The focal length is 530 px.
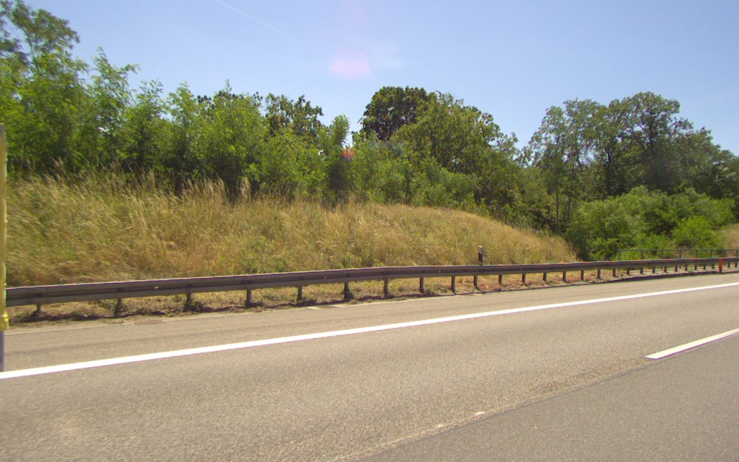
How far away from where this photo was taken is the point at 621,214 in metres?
50.1

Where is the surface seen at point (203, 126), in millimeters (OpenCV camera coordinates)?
(-5546, -3339, 17270)

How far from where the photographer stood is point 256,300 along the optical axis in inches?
447

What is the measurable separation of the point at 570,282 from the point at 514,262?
2.19 m

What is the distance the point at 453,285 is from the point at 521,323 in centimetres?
605

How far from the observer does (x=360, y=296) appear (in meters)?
13.0

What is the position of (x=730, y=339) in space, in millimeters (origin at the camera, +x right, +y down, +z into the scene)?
(5444, 1585, 8208)

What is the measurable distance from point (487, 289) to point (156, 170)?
10.9m

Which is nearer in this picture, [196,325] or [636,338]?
[636,338]

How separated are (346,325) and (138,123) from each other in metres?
11.2

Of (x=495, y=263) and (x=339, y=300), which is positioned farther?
(x=495, y=263)

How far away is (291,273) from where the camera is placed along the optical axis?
39.0 ft

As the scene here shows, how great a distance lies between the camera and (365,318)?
1005cm

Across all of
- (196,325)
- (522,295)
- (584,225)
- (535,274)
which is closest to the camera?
(196,325)

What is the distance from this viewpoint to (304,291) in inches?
506

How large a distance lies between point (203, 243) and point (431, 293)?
6.29 meters

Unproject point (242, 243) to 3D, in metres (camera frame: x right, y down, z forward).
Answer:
(-3.33, 0.33, 13.64)

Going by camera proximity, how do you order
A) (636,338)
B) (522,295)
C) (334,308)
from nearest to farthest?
(636,338)
(334,308)
(522,295)

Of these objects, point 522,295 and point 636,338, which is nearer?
point 636,338

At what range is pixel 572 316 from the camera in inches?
420

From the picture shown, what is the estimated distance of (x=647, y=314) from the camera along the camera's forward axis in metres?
11.1

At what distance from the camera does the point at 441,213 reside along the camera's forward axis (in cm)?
2280

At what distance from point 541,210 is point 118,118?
39.9 metres
